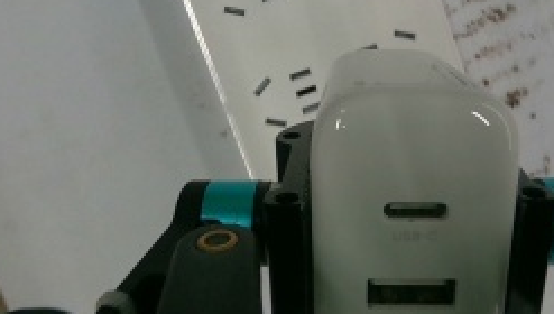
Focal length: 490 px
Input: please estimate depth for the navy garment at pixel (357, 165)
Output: I can't tell, because I don't see any navy garment.
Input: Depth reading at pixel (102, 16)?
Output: approx. 210 millimetres
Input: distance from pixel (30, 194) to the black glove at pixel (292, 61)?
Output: I don't see a black glove.
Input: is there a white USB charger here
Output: yes
